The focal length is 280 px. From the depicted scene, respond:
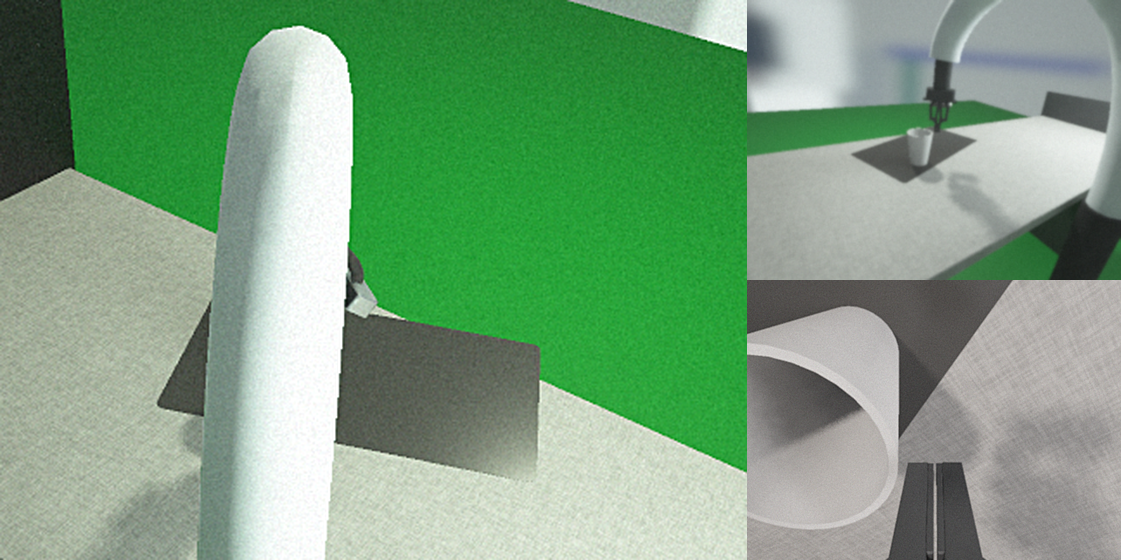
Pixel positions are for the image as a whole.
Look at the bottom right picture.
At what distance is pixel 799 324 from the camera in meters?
0.10

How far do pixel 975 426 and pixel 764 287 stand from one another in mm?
153

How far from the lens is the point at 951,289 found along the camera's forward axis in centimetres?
15.5

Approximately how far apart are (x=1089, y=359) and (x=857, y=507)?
159 millimetres

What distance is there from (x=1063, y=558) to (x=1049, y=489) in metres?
0.11

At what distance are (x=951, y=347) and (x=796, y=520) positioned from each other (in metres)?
0.12

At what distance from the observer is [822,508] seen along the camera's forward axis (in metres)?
0.12

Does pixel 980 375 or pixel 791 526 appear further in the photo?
pixel 980 375

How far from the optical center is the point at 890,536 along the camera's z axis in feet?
0.91

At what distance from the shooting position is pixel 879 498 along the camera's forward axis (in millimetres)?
103

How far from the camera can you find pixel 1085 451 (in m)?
0.22

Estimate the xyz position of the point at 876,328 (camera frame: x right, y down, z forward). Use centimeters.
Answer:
(-2.9, -4.5, 14.0)

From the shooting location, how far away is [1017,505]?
0.821 feet

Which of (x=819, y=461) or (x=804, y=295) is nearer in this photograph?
(x=819, y=461)

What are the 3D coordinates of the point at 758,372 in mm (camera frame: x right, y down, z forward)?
(-77, -21, 125)

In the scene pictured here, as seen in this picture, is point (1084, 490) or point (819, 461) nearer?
point (819, 461)

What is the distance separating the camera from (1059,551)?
0.29 metres

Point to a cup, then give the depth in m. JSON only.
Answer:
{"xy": [813, 421], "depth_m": 0.152}
